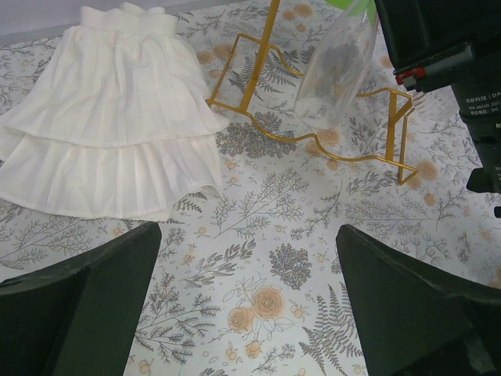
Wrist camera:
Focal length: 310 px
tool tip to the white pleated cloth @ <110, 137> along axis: 227 millimeters
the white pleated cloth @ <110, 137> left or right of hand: left
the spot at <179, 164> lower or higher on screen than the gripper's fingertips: higher
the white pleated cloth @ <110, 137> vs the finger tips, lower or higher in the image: higher
